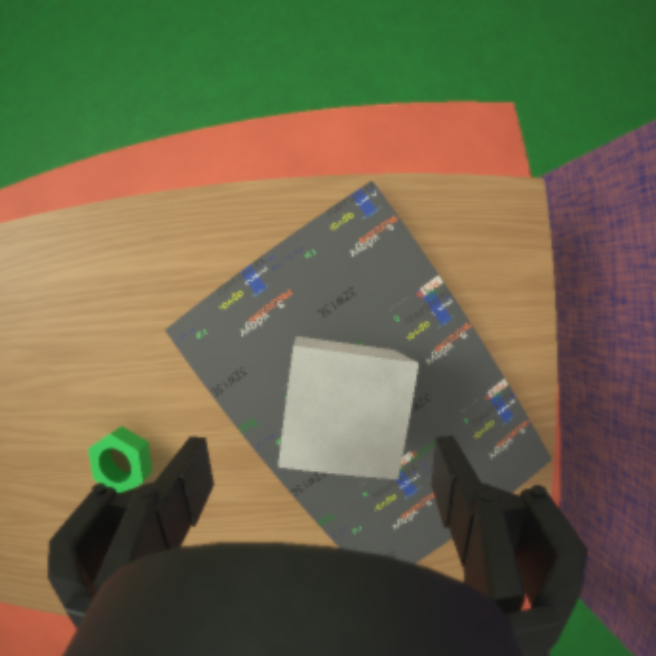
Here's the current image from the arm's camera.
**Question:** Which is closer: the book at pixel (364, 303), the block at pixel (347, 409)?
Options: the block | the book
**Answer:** the block

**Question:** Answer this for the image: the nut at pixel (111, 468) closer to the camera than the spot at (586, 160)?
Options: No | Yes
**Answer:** Yes

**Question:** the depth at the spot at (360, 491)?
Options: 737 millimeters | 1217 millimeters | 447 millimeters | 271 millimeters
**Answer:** 271 millimeters

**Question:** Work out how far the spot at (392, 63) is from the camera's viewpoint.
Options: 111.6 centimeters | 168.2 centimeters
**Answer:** 111.6 centimeters

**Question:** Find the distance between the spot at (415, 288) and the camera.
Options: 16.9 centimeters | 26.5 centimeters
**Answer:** 26.5 centimeters

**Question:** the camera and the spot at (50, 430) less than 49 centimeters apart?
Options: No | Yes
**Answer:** Yes

